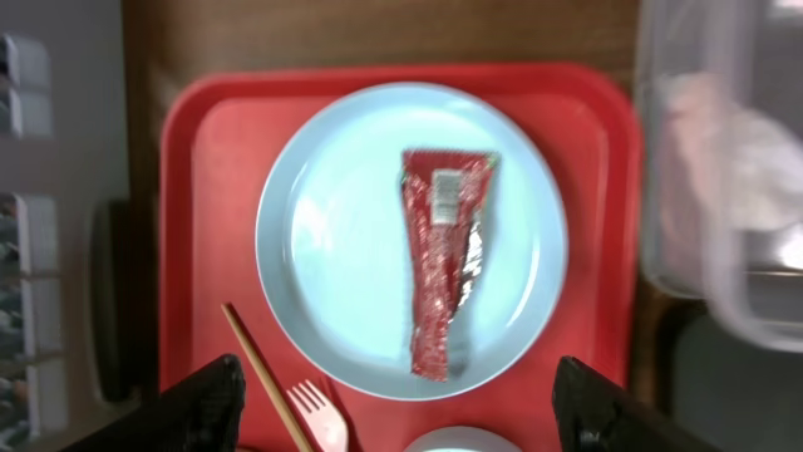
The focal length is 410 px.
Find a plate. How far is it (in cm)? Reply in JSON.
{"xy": [333, 249], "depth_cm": 26.4}
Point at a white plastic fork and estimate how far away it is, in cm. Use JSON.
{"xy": [321, 416], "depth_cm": 26.9}
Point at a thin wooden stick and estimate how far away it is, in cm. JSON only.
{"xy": [274, 393], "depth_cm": 27.8}
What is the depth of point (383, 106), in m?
0.241
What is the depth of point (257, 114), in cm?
27.5
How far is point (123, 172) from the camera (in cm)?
29.8
